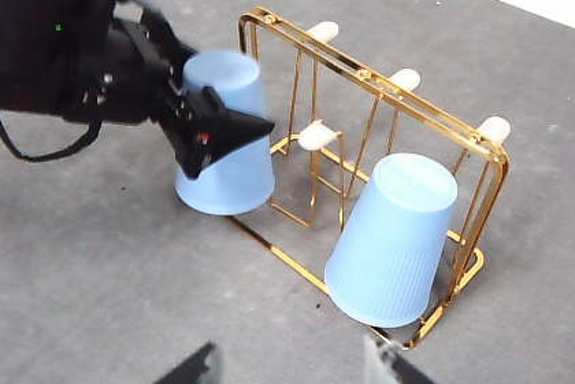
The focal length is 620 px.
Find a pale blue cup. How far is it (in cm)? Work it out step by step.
Position in the image: (381, 268)
Endpoints: (360, 319), (436, 163)
Span in pixels = √((436 - 360)² + (319 - 163)²) = 174 px
Real span ≈ 12.4 cm
Distance from the camera = focal length × real span / span in pixels = 620 × 12.4 / 174 = 44.2 cm
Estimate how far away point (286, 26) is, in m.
0.46
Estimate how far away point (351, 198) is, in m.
0.58
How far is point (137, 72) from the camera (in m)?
0.38
